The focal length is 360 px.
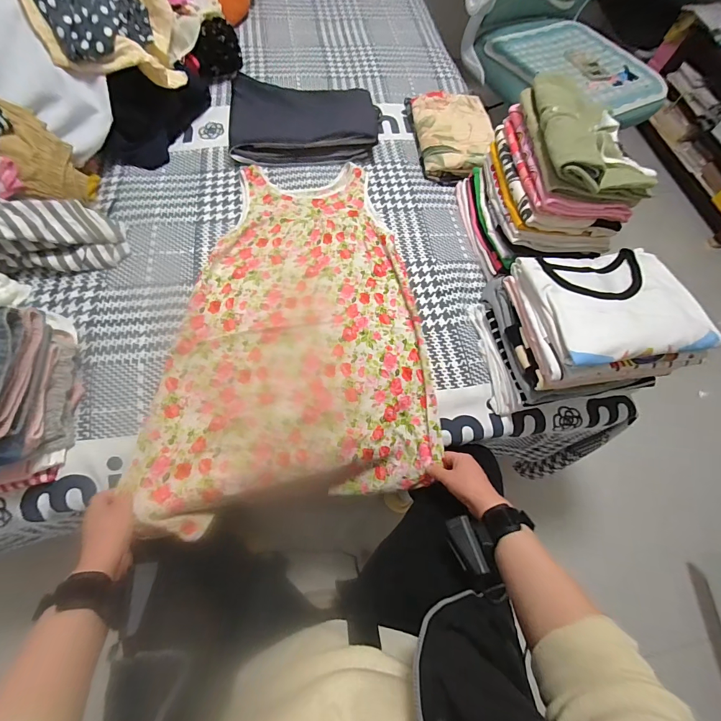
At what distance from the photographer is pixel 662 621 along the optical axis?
108.0cm

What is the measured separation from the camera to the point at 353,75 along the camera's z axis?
38.74 inches

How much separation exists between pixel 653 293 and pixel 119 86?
1046 mm

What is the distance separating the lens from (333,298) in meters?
0.673

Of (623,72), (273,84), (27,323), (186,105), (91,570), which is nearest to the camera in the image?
(91,570)

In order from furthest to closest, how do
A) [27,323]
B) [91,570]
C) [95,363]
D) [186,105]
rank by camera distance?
[186,105]
[95,363]
[27,323]
[91,570]

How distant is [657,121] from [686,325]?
65.17 inches

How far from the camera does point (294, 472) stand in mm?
568

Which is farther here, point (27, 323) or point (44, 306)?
point (44, 306)

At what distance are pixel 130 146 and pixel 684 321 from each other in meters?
1.090

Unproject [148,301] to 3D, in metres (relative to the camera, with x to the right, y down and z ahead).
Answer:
(-0.367, -0.103, 0.631)

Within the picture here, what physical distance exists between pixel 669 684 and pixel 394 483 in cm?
117.1

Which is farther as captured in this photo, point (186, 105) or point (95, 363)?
point (186, 105)

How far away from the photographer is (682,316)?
548 mm

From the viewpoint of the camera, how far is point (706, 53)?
4.596 feet

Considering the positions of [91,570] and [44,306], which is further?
[44,306]

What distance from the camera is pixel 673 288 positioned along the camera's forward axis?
578 mm

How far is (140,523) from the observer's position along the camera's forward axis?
17.72 inches

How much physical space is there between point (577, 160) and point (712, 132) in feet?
4.859

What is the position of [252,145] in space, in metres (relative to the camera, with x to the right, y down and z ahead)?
(-0.235, -0.470, 0.794)

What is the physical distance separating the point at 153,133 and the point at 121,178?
0.474 ft

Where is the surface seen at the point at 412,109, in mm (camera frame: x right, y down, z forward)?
(129, -621, 901)

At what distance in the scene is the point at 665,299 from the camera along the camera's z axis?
1.844ft
